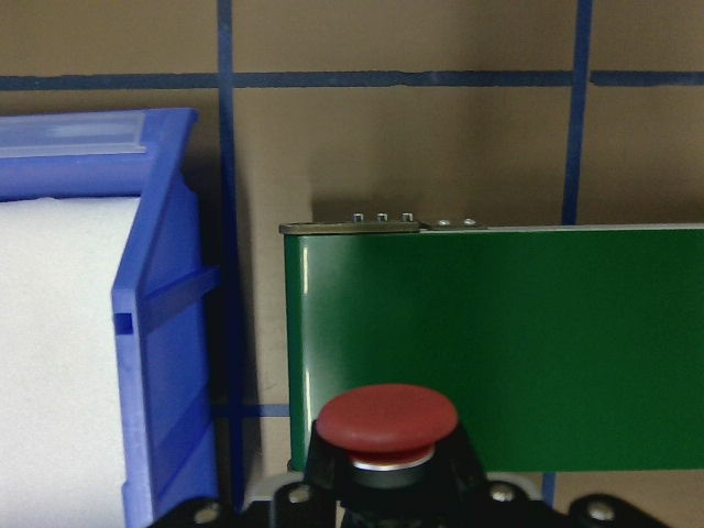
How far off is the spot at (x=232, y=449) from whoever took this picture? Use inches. 15.3
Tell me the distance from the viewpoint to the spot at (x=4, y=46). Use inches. 13.6
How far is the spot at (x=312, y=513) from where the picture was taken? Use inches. 4.2
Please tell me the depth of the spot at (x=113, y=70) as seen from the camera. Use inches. 13.6
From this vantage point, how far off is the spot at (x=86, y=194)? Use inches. 13.1
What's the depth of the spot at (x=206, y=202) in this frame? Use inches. 14.1
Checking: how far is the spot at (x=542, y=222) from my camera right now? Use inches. 14.1
